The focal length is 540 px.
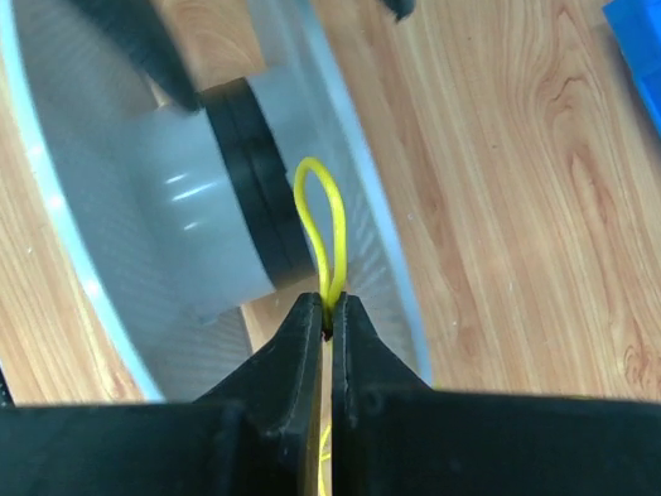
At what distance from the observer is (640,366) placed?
33.8 centimetres

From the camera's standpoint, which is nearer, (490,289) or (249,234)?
(249,234)

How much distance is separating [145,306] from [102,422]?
111mm

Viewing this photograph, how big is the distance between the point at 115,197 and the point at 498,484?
0.134 m

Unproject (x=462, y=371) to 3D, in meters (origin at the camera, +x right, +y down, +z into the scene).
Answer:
(0.080, 0.075, 0.329)

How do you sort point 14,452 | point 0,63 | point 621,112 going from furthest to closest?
point 621,112, point 0,63, point 14,452

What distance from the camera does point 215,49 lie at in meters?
0.302

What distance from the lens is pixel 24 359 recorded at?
306 millimetres

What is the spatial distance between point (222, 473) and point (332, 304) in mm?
98

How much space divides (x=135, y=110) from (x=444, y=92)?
197 millimetres

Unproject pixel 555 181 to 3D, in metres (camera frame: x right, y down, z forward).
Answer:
(0.135, -0.040, 0.325)

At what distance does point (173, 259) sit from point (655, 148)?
30.0cm

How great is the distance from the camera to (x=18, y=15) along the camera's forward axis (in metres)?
0.113

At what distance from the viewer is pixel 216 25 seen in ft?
0.990

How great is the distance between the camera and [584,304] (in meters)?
0.332

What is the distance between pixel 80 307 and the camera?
0.307 m

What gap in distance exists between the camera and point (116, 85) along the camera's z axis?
0.541 feet

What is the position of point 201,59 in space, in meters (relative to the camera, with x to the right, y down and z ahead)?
(-0.073, -0.106, 0.302)

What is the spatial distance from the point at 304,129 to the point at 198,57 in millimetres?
163

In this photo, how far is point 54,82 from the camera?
0.124 metres

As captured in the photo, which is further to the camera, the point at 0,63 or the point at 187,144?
the point at 0,63

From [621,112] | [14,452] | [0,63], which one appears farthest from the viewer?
[621,112]

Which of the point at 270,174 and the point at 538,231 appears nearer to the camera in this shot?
the point at 270,174
